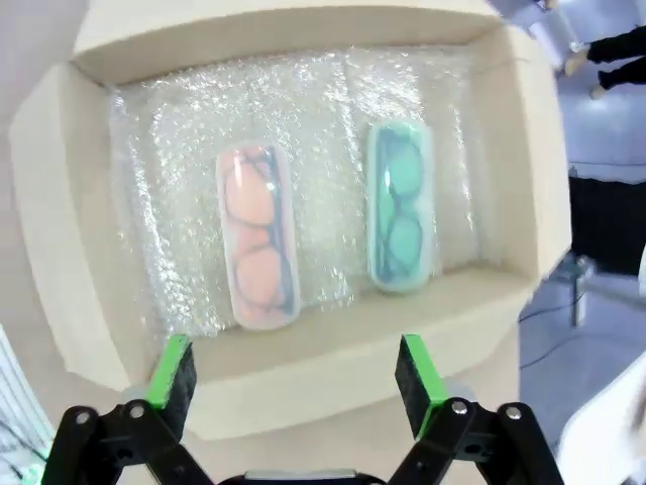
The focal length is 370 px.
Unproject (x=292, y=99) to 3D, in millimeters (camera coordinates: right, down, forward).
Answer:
(-28, -132, 304)

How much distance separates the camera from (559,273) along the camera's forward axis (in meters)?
1.51

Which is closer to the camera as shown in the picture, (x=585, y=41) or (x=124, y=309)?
(x=124, y=309)

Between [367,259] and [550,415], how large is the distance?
2.08 meters

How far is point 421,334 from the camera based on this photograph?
10.81 inches

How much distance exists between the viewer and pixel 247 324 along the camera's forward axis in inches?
12.05

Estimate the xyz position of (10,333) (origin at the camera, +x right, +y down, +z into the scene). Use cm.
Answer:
(-33.8, 9.1, 28.4)

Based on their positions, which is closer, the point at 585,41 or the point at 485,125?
the point at 485,125

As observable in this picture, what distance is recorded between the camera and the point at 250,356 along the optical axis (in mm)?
272

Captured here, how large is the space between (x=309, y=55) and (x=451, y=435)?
0.31 metres

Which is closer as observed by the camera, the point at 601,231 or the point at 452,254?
the point at 452,254

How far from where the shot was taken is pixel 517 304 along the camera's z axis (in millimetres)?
300

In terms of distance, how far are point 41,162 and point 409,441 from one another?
18.66 inches

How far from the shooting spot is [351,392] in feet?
1.02

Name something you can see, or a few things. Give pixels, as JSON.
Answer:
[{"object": "mint-green glasses case", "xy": [401, 221]}, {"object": "pink glasses case", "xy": [259, 237]}]

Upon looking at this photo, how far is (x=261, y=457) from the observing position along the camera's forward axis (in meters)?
0.37

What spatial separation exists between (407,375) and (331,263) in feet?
0.71

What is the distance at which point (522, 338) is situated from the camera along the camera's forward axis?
4.955 ft
